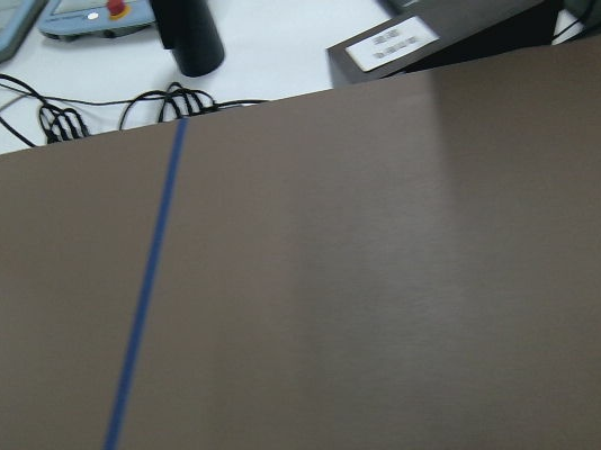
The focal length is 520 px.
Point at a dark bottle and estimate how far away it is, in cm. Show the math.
Location: (188, 34)
Opposite edges: (162, 42), (215, 25)
Size in the image = √((215 − 162)² + (42 − 25)²) = 56 px
Physical size ≈ 7.4 cm
Depth = focal length × physical size ÷ size in the image = 520 × 7.4 ÷ 56 = 68.7 cm
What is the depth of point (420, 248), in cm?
37.3
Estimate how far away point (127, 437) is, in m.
0.358
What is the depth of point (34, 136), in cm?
75.2
